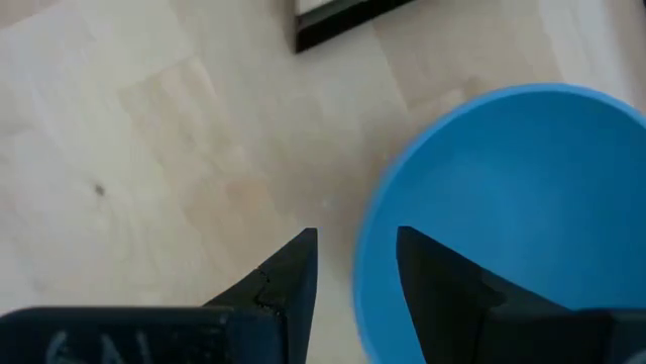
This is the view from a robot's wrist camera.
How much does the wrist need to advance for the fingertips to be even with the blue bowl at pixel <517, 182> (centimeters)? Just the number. 7.8
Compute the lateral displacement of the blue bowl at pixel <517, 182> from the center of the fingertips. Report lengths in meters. right: 0.100
